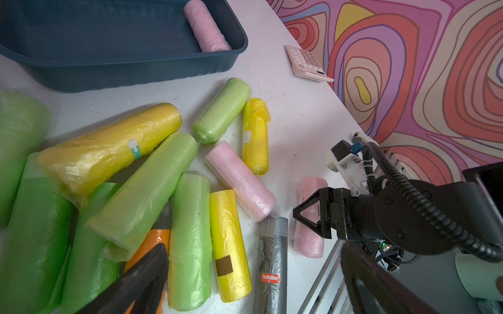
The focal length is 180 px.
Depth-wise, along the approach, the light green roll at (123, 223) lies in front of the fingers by 0.063 m.
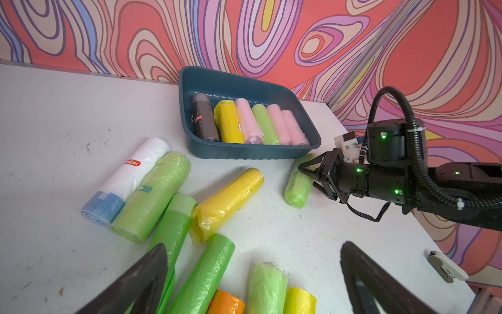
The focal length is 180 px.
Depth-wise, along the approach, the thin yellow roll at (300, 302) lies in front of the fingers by 0.073 m.
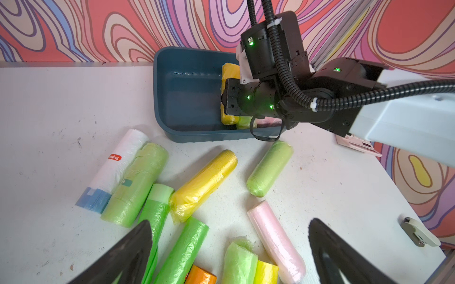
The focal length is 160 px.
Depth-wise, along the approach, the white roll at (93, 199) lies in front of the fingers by 0.119 m.
